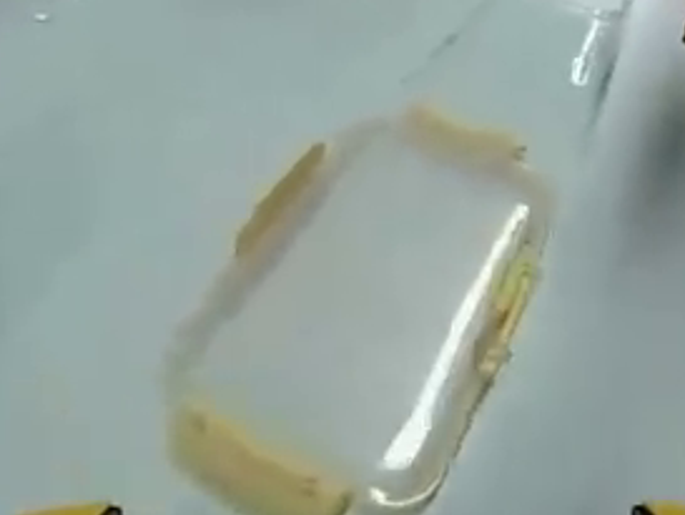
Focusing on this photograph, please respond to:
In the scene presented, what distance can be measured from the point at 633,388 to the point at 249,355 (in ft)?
0.48

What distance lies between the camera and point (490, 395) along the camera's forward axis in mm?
178

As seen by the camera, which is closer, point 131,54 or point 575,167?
point 575,167

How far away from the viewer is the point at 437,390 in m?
0.18

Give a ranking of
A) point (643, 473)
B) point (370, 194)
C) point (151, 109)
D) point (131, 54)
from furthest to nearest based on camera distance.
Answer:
point (131, 54), point (151, 109), point (370, 194), point (643, 473)

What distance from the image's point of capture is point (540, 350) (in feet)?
0.62

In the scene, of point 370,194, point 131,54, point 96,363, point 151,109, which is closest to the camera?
point 96,363

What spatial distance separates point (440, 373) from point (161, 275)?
12.0 centimetres

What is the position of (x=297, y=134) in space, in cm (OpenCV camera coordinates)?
(-2.4, -6.3, 26.9)

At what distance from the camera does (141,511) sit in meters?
0.15

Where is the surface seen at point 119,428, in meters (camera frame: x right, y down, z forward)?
(-0.082, 0.060, 0.173)

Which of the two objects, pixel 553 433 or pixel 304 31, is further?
pixel 304 31

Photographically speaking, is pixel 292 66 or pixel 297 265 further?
pixel 292 66

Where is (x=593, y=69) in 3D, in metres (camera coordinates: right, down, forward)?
(0.167, -0.130, 0.317)

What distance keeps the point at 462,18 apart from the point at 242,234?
9.76 inches

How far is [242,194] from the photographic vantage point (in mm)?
242

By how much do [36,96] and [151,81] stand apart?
0.09 m

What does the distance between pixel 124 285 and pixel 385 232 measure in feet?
0.37

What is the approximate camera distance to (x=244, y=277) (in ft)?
0.70

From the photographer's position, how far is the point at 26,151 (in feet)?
0.90

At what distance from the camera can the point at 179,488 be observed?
0.525 ft

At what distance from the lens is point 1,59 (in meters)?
0.36

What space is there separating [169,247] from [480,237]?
0.14 m
